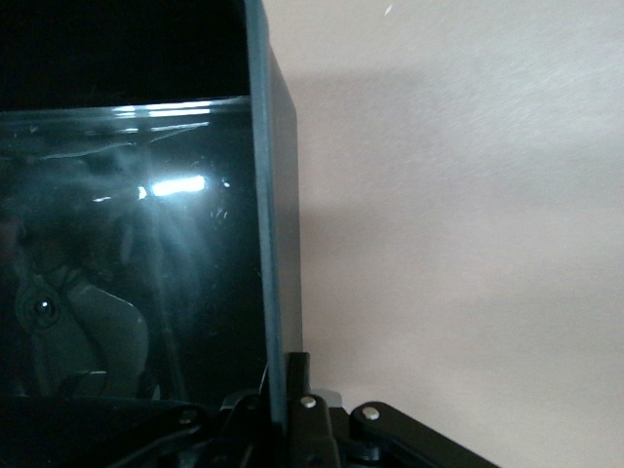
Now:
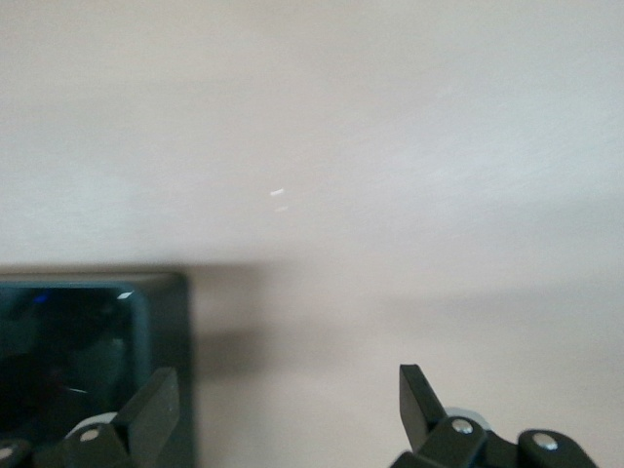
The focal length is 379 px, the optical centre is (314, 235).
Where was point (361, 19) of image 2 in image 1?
out of view
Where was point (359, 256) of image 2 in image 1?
[524, 78]
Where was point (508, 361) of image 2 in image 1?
out of view
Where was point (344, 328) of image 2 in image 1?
[495, 199]
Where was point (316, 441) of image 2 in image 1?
[446, 373]
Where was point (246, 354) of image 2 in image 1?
[338, 247]
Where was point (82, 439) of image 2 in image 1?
on the gripper
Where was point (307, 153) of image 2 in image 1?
out of view
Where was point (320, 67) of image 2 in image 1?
out of view
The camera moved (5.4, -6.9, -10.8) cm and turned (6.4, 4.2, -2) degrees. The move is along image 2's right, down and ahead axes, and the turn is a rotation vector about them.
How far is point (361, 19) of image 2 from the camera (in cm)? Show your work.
Match in image 1: out of view, so can't triangulate
Depth by eye ≈ 29.4 cm
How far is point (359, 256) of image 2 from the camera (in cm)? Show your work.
Match in image 1: (524, 78)
Lens distortion: small
Without the rotation = (524, 78) rotated by (-6.4, -4.2, 2) degrees = (486, 137)
Disparity in x = 486 - 359 = 127 px
Pixels from centre = 486 - 314 = 172 px
Depth = (focal length · move right - pixels from centre · move ahead) / disparity = (379 · 5.4 - 172 · (-10.8)) / 127 = (2046.6 - (-1857.6)) / 127 = 3904.2 / 127 = 30.7 cm
